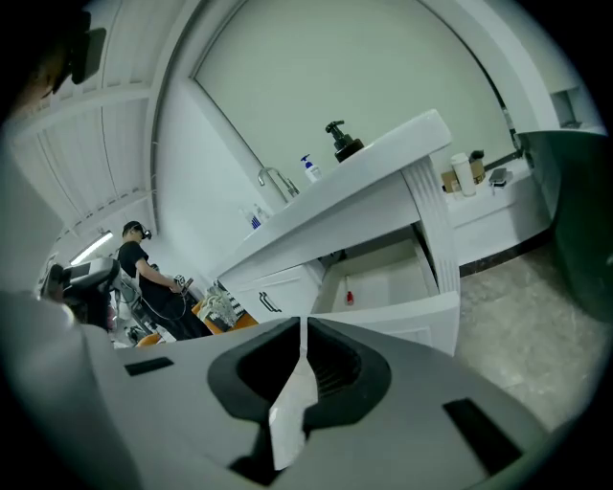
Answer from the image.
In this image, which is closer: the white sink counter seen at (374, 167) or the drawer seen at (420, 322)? the drawer
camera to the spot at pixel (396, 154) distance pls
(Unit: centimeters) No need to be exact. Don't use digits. fourteen centimetres
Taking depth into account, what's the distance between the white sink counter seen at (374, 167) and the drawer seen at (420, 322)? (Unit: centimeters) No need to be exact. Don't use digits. nineteen centimetres
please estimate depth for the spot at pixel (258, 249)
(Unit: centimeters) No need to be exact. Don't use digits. thirty-six centimetres
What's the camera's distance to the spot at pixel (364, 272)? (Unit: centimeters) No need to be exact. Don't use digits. thirty-nine centimetres
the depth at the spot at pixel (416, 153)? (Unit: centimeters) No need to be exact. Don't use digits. thirteen centimetres
